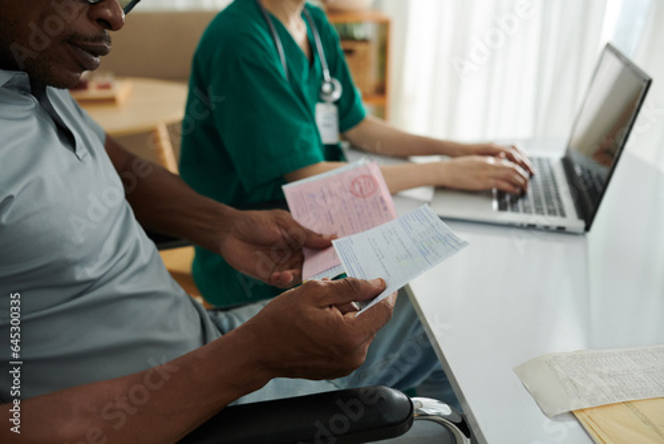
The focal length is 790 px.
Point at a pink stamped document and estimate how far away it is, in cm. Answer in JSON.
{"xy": [339, 209], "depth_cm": 115.3}
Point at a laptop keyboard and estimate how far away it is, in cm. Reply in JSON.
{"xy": [535, 193], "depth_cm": 127.9}
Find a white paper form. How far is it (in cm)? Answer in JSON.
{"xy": [399, 250], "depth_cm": 97.9}
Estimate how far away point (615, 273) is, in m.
1.092
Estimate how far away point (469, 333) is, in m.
0.972
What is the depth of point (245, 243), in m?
1.188
